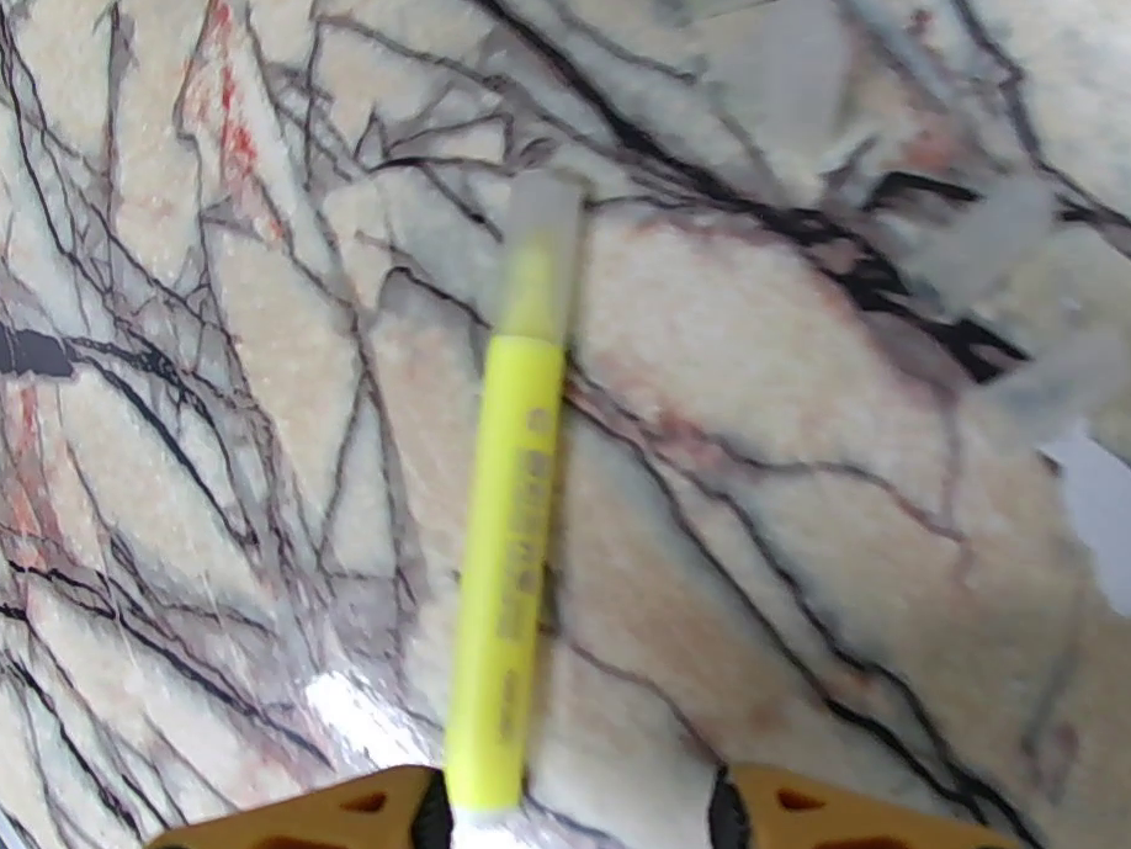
width (the yellow pen at pixel (524, 370)) (cm): 1.5
